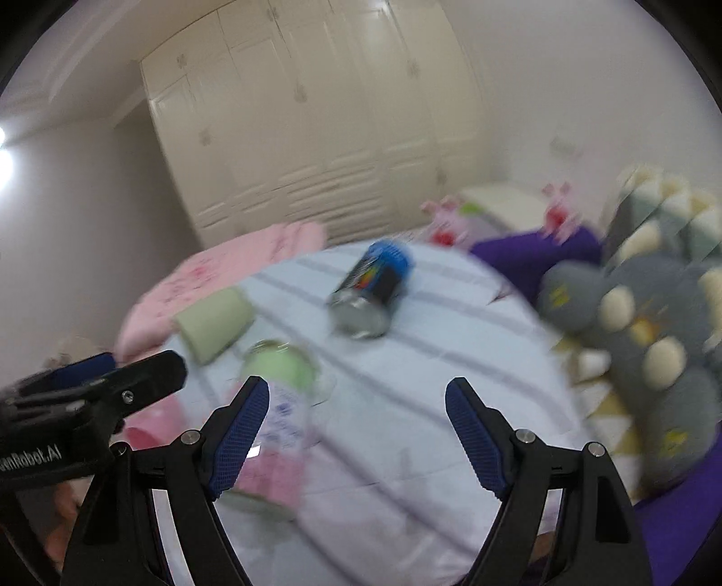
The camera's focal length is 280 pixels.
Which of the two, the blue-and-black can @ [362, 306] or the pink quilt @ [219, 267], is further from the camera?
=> Looks like the pink quilt.
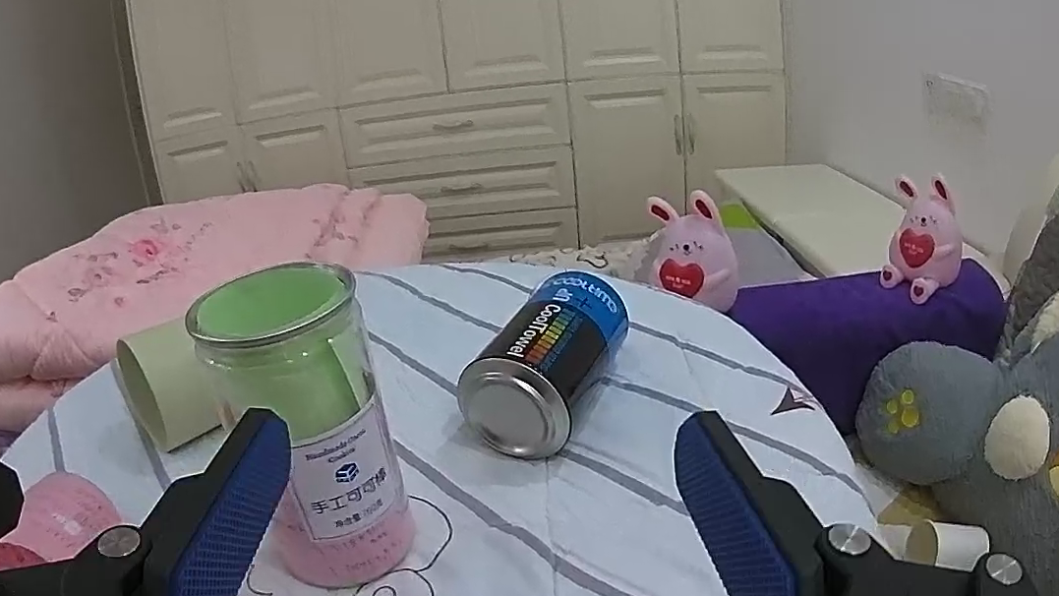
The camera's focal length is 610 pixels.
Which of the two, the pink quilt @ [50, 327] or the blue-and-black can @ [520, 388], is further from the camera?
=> Looks like the pink quilt.
